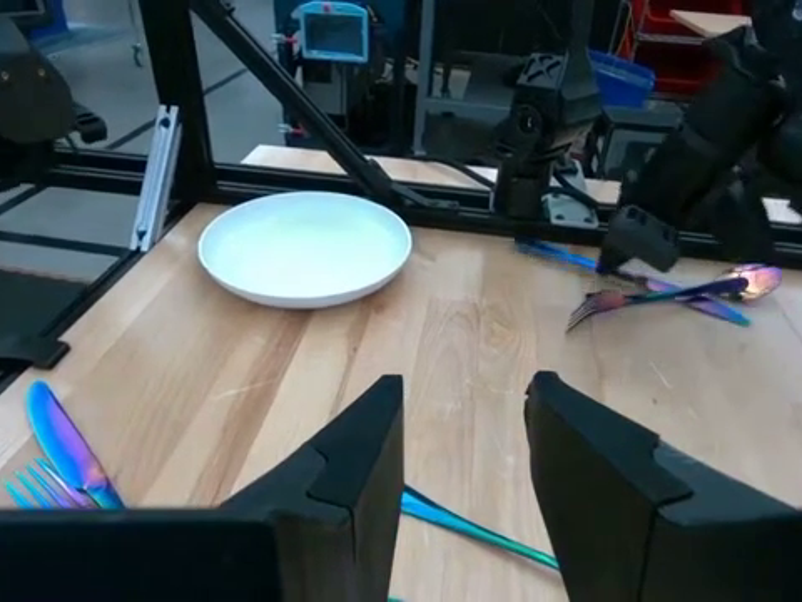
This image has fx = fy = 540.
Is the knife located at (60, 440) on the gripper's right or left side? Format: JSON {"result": "left"}
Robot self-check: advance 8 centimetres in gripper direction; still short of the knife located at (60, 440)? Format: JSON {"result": true}
